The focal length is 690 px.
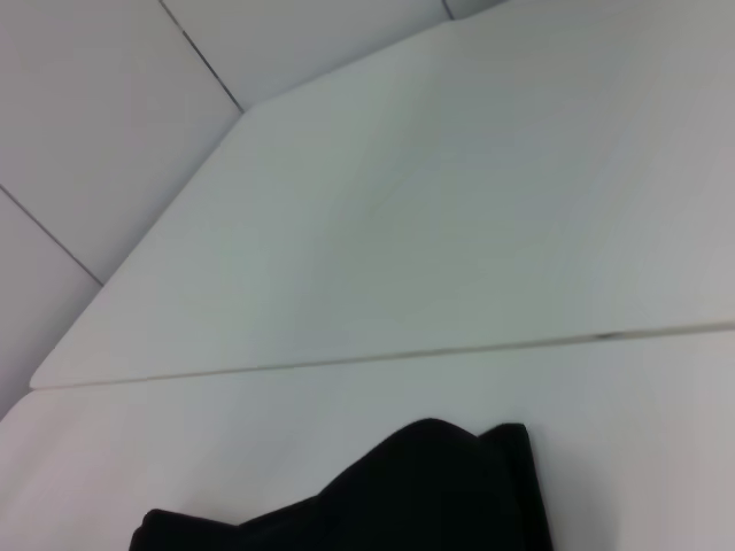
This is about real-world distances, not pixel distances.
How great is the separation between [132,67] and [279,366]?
620 millimetres

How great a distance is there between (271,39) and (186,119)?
17.3 centimetres

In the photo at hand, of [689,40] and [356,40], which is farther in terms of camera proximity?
[356,40]

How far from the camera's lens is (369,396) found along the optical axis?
457 millimetres

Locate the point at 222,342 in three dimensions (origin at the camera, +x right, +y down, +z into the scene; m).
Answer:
(-0.136, 0.058, 0.621)

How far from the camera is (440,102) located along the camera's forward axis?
0.74 metres

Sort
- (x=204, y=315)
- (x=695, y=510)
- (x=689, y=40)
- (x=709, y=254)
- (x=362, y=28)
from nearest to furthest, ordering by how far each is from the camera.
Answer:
(x=695, y=510), (x=709, y=254), (x=689, y=40), (x=204, y=315), (x=362, y=28)

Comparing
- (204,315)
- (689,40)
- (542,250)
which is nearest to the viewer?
(542,250)

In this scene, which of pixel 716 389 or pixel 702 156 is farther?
pixel 702 156

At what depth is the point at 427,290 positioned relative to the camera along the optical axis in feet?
1.67

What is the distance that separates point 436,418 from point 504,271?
0.12m

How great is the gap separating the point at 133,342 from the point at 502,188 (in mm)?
414

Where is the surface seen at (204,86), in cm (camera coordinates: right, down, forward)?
(-26.0, -29.3, 107.3)

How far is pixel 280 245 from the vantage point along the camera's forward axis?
703 millimetres

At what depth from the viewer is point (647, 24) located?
623 millimetres

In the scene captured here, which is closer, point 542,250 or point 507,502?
point 507,502

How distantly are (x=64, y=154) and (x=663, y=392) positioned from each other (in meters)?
0.80

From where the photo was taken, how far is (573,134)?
55.6cm

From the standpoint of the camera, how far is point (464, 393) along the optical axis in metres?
0.41

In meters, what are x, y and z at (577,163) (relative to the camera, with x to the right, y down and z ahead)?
(0.152, -0.085, 0.523)

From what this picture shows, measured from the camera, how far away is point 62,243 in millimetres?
886

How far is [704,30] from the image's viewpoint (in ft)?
1.85

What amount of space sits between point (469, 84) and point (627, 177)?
0.30m
